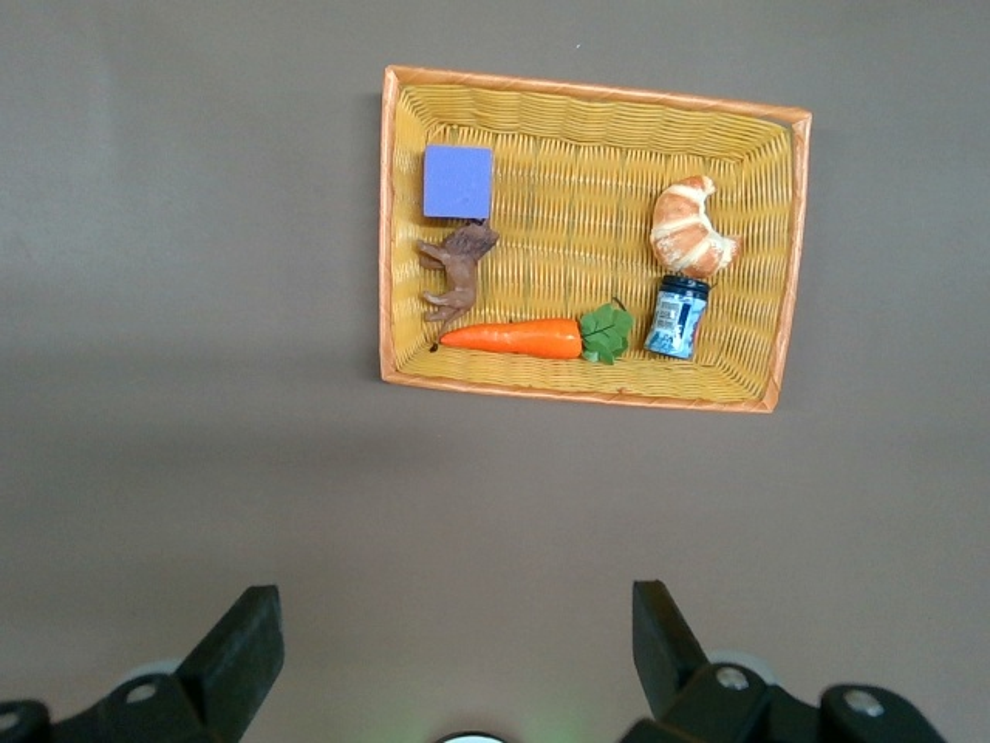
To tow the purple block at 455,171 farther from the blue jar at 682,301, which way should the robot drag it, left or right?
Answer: left
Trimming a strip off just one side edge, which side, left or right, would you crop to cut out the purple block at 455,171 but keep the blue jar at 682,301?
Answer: left
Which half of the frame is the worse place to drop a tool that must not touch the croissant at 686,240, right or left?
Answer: right
